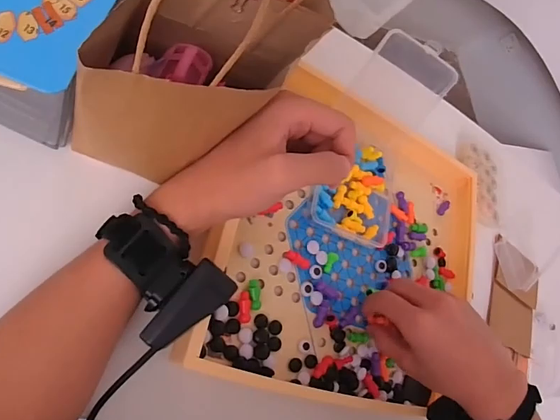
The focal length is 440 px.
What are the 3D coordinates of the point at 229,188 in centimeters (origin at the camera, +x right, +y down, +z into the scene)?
(-3.1, -1.3, 26.6)

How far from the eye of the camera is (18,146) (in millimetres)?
278

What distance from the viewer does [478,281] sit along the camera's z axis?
1.748 feet

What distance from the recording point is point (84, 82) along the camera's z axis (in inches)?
7.80

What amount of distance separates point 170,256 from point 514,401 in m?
0.303

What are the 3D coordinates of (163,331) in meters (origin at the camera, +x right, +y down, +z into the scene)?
(-0.075, 0.080, 0.269)

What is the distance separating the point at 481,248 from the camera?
0.546m

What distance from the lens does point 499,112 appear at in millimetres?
1733

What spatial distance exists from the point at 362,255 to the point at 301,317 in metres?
0.096

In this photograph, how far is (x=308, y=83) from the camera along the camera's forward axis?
1.364 ft

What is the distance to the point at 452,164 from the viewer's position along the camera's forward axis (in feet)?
1.684

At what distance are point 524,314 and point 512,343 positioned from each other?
0.056 meters

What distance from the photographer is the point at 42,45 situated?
0.635 ft

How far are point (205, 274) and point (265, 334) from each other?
0.100m

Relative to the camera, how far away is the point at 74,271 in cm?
24.1

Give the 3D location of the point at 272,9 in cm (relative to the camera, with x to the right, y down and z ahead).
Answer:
(-0.4, -13.0, 26.2)

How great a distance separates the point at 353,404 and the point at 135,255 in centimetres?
24.0

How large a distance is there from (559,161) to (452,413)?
4.819 feet
